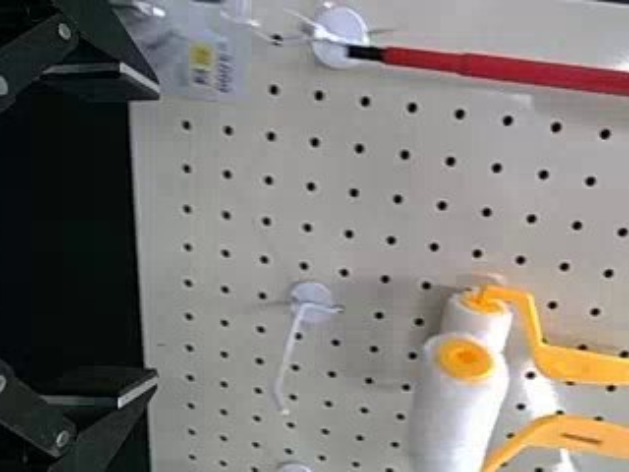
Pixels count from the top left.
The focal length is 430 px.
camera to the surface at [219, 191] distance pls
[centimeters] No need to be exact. Around 30 centimeters
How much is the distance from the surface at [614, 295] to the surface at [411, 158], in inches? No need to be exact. Around 7 inches
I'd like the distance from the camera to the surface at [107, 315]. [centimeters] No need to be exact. Around 40 centimeters
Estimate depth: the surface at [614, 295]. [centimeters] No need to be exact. Around 27 centimeters
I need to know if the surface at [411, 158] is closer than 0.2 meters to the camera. No
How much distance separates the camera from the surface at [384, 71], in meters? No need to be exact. Around 0.25 meters
